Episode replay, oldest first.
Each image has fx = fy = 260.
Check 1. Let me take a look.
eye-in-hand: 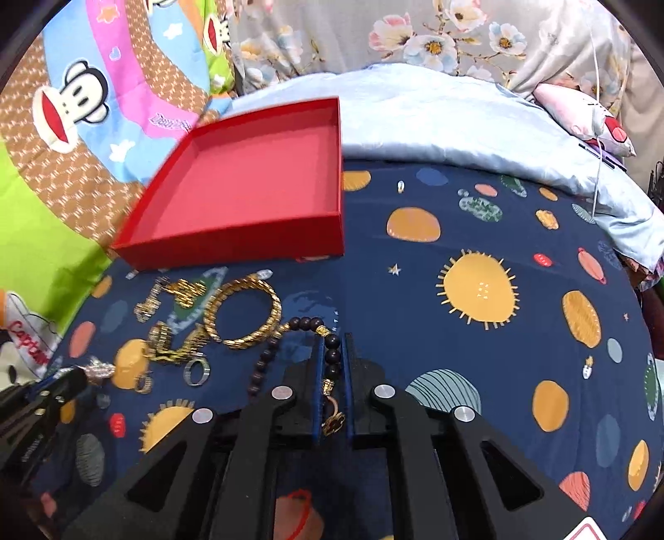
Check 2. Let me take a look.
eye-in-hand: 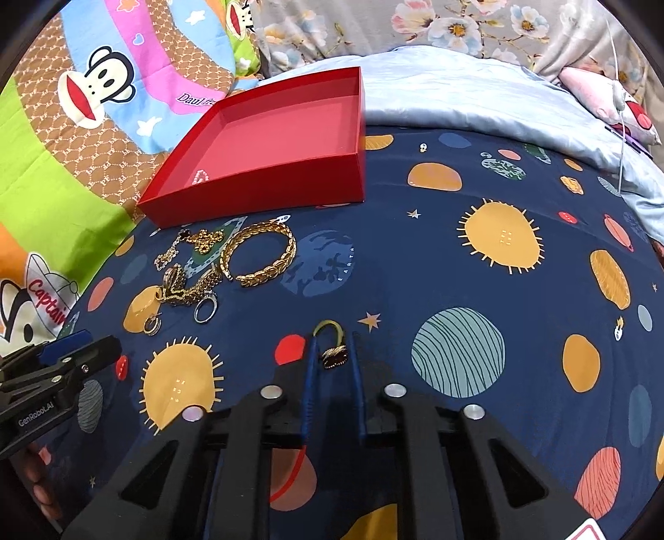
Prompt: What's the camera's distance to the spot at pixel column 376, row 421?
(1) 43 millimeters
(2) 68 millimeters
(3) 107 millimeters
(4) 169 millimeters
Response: (2)

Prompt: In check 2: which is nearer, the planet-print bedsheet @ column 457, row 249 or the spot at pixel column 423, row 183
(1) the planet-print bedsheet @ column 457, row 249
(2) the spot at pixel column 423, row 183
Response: (1)

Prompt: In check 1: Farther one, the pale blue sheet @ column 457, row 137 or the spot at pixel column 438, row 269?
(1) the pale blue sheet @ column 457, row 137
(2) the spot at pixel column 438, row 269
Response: (1)

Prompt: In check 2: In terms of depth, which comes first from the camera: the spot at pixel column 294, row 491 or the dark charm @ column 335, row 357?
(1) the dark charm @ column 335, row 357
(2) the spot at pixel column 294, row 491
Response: (2)

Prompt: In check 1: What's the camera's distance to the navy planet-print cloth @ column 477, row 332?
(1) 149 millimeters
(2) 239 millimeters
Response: (1)

